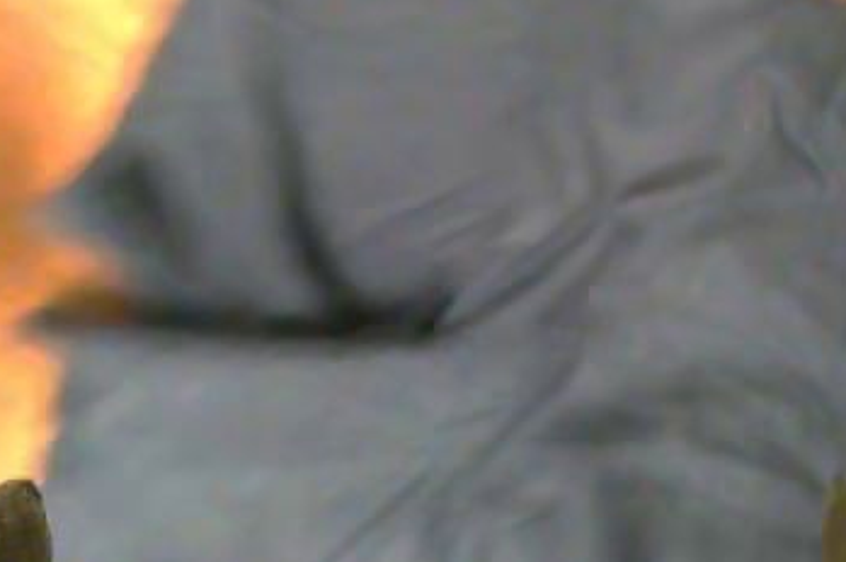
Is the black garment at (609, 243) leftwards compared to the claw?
No.
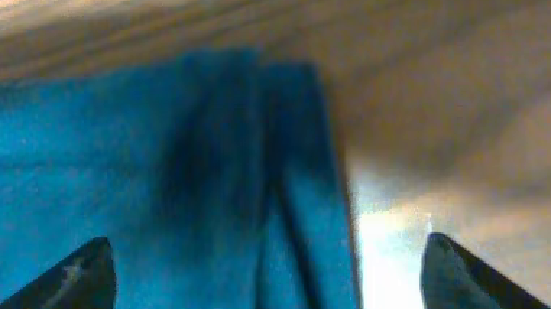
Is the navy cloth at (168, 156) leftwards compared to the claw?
Yes.
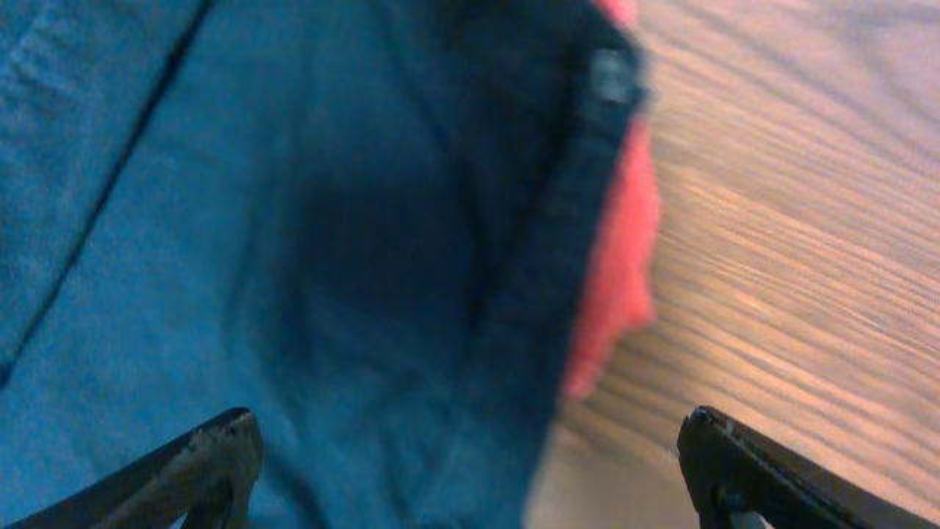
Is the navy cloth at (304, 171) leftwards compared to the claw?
Yes.
